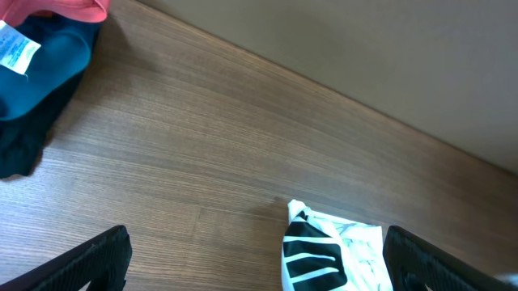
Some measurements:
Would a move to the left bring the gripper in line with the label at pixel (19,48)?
Yes.
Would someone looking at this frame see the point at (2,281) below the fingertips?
Yes.
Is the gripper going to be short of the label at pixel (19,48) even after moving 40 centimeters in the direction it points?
No.
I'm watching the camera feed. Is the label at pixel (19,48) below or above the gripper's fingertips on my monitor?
Above.
